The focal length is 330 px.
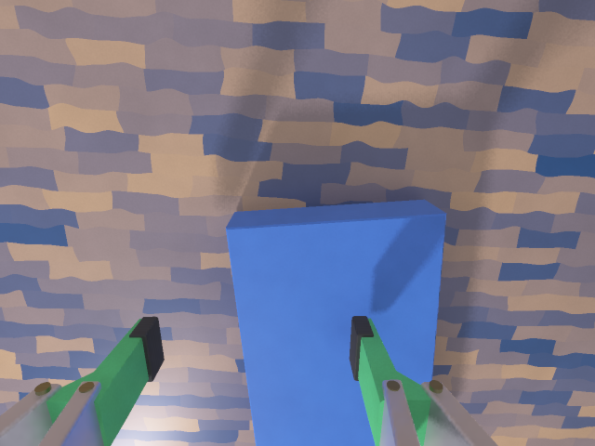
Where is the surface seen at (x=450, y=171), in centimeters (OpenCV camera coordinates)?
(8.2, -2.8, 17.6)

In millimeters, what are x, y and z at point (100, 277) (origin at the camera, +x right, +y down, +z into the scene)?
(-115, 32, 192)

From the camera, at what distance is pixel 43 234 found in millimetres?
183

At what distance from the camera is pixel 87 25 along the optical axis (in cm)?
15.1

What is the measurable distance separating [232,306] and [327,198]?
8.7 centimetres

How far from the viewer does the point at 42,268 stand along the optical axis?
189mm

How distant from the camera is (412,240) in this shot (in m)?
0.158

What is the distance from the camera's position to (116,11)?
0.150m

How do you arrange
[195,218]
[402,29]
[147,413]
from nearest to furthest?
[402,29]
[195,218]
[147,413]

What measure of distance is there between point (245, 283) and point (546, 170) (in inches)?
6.72

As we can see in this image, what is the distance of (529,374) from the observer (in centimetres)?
22.1

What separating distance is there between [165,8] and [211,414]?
9.54 inches

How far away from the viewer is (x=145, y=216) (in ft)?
0.593

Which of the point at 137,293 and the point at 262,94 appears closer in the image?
the point at 262,94

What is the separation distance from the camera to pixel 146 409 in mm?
224

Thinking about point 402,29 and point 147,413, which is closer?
point 402,29

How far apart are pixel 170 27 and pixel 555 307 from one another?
0.876 ft
